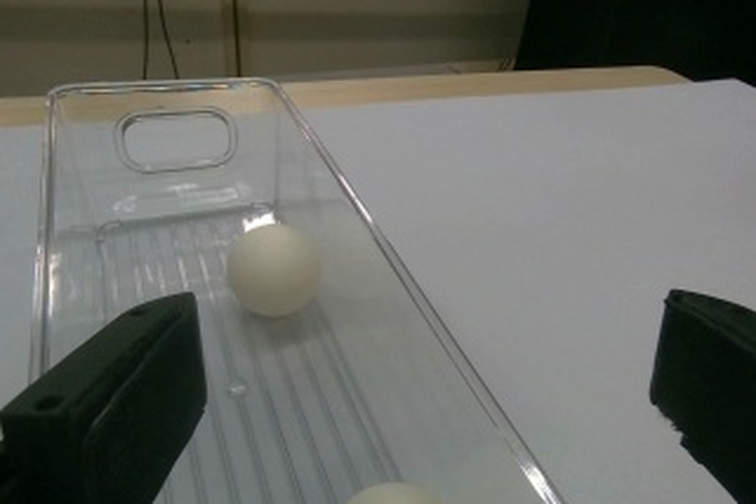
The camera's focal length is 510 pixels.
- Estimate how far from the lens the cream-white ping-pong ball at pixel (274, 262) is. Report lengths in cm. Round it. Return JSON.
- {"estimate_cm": 21}
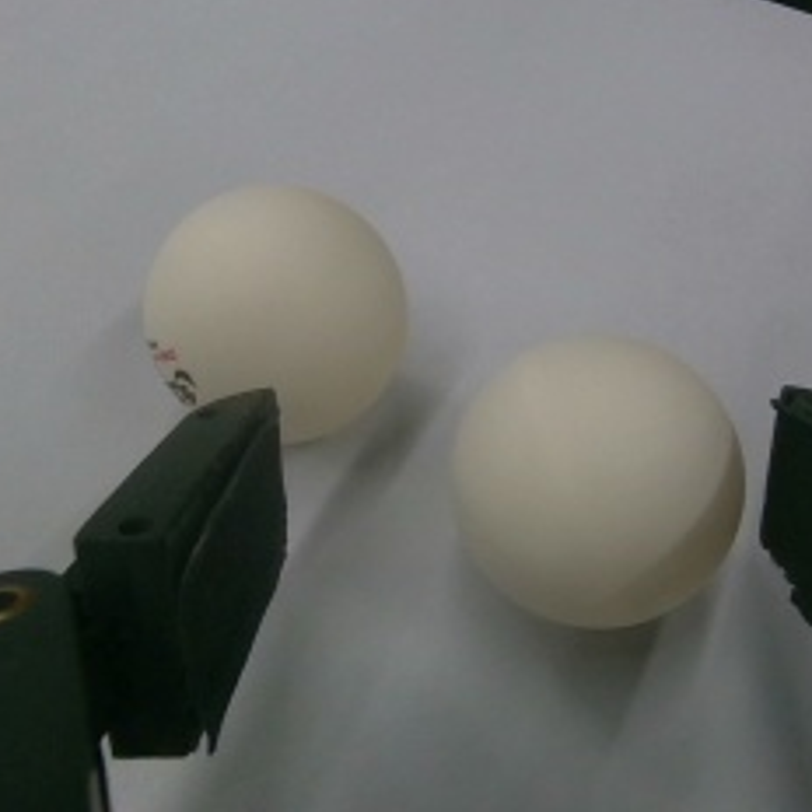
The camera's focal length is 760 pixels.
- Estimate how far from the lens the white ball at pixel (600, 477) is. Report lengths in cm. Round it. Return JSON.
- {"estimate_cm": 9}
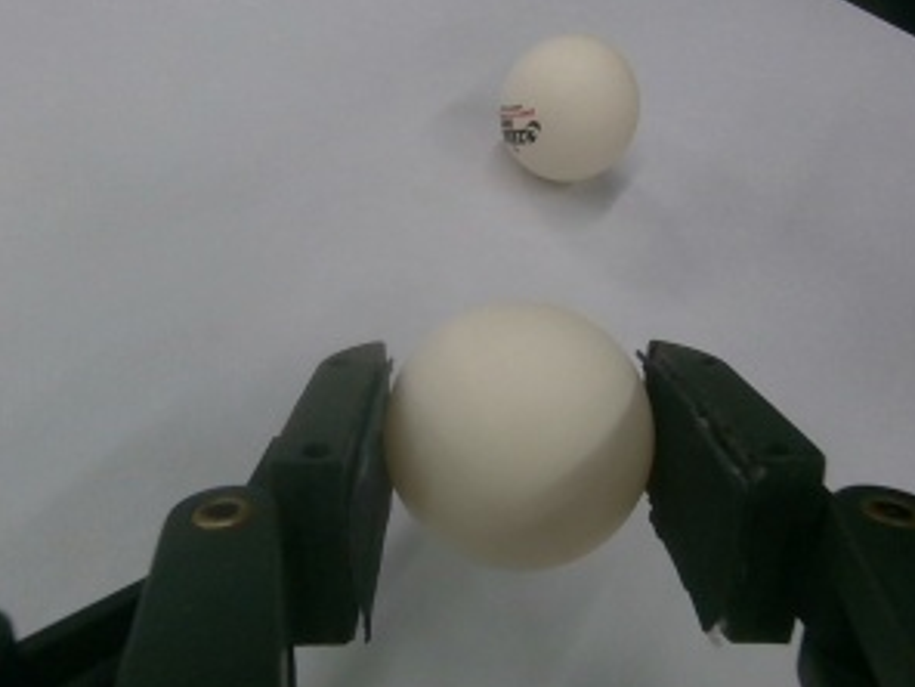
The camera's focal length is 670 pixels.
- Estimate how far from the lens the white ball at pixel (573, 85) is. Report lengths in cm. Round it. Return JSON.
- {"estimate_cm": 18}
